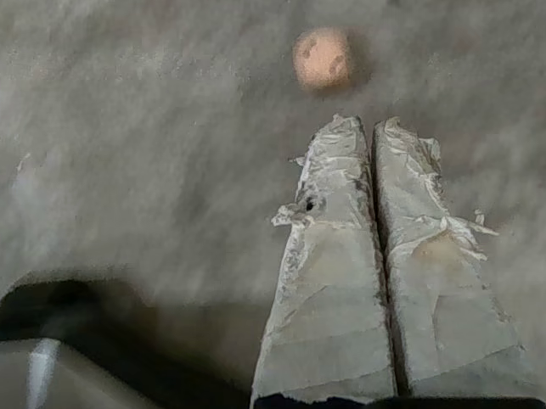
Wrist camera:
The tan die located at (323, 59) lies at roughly 53.0cm from the camera.
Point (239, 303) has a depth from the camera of 62.6cm.
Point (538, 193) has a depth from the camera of 55.6cm.
